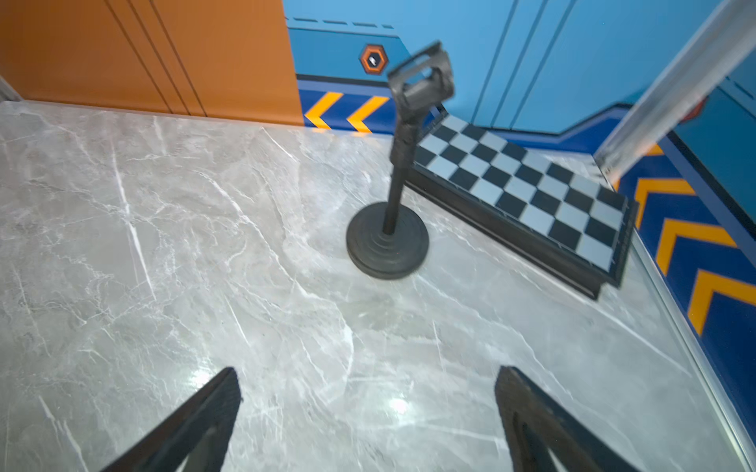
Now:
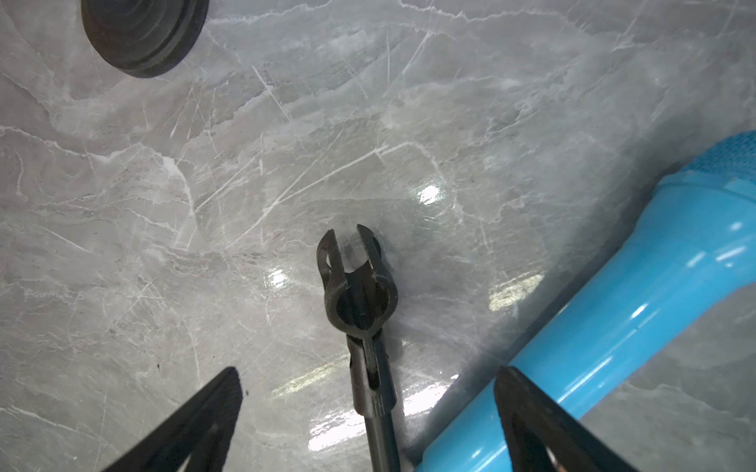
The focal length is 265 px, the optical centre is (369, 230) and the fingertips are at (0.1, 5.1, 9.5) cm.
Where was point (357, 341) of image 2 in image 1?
out of view
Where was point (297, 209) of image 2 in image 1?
[425, 439]
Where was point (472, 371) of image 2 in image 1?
out of view
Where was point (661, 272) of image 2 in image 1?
out of view
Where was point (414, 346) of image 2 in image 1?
out of view
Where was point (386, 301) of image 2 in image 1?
out of view
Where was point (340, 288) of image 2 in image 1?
out of view
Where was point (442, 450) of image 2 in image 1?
out of view
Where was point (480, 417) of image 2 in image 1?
out of view
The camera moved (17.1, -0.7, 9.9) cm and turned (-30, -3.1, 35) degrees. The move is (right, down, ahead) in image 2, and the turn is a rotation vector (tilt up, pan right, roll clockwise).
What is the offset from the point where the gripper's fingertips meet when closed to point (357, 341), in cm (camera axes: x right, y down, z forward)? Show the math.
Match in image 1: out of view, so can't triangulate
Estimated depth ≈ 13.8 cm
Right of the camera ≈ -0.7 cm
Down from the camera ≈ 5.4 cm
From the fingertips = (right, down, depth) - fingertips = (-0.7, 5.4, 13.8) - (0.1, 5.1, 9.5) = (-0.8, 0.3, 4.3) cm
Between the fingers? no
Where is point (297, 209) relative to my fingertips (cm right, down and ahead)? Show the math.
Match in image 1: (425, 439)
Lens distortion: small
Without the rotation = (425, 439) rotated by (30, 3.1, -35) degrees = (484, 219)
Shift in x = 484 - 297 = 187 px
Pixels from centre = 484 - 369 = 115 px
Depth = (focal length · move right - pixels from centre · move ahead) / shift = (265 · 17.1 - 115 · 9.9) / 187 = (4531.5 - 1138.5) / 187 = 3393 / 187 = 18.1 cm
Right of the camera = (x - centre x) · depth / focal length = (297 - 369) · 18.1 / 265 = -4.9 cm
Down from the camera = (y - centre y) · depth / focal length = (209 - 230) · 18.1 / 265 = -1.4 cm
From the fingertips = (right, down, depth) - fingertips = (-4.9, -1.4, 18.1) - (0.1, 5.1, 9.5) = (-5.0, -6.5, 8.6) cm
Between the fingers? no
